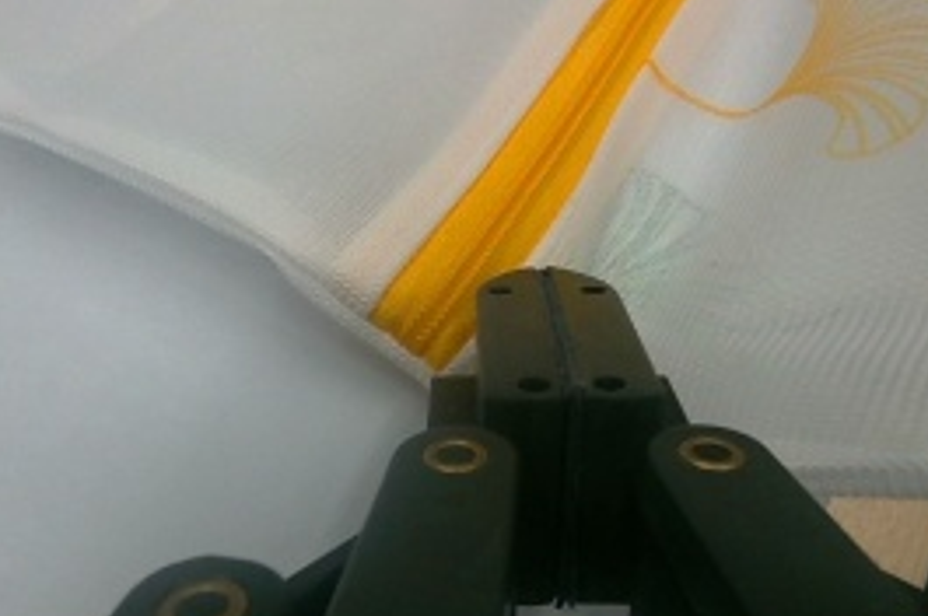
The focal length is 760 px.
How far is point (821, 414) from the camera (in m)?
0.100
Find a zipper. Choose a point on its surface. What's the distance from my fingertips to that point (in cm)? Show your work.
Where the fingertips would meet: pixel (524, 328), depth ≈ 10.8 cm
Zipper: pixel (544, 159), depth ≈ 12.7 cm
Forward = object depth − fingertip depth = 12.7 − 10.8 = 1.9 cm
Right of the fingertips ≈ 0.4 cm
Down from the fingertips ≈ -2.9 cm
Straight-line distance = √(forward² + right² + down²) = √(1.9² + 0.4² + (-2.9)²) = 3.5 cm
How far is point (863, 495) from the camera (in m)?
0.094
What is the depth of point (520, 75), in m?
0.134
